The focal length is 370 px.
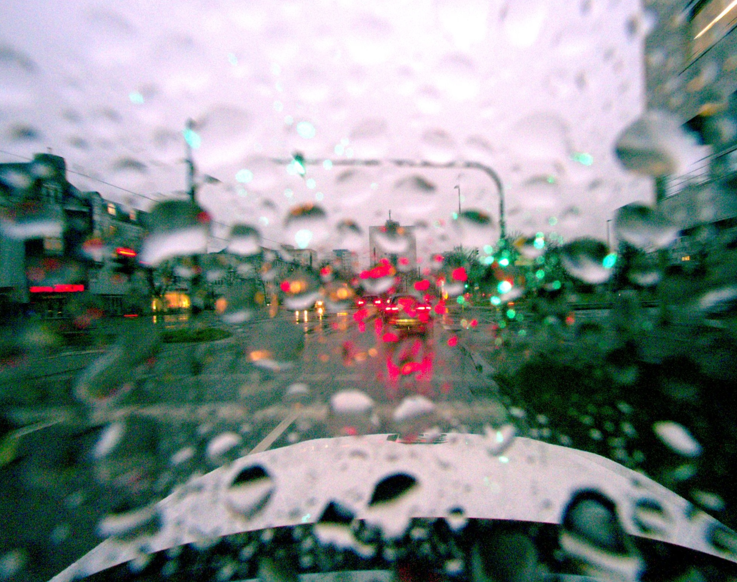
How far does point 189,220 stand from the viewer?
15.2 meters

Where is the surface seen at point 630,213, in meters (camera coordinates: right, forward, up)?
(4.45, 5.76, 1.30)

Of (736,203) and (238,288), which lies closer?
(736,203)

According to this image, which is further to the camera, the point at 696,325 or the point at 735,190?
the point at 696,325

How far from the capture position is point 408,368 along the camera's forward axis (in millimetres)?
12558

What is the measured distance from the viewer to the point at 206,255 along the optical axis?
76.9 meters

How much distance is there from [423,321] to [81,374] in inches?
349

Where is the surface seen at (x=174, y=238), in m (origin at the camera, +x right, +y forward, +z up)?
(-34.30, 71.16, 9.23)

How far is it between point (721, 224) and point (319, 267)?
173 ft

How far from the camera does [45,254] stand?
1888 inches

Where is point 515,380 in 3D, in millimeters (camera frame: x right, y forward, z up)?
(2449, 5812, -1470)

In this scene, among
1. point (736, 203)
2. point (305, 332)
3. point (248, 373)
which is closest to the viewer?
point (248, 373)

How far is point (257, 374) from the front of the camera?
7.57 meters

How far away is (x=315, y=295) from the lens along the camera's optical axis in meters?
44.8

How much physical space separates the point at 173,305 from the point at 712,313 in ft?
55.8

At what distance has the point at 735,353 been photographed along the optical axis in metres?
6.02

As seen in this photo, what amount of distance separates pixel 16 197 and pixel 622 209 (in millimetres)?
59568

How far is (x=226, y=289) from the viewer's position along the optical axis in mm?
78936

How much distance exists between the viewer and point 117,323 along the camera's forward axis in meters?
19.2

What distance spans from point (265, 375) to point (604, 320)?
15.1 m

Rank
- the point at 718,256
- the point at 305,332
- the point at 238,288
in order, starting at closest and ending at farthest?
1. the point at 718,256
2. the point at 305,332
3. the point at 238,288

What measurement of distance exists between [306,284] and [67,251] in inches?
1133
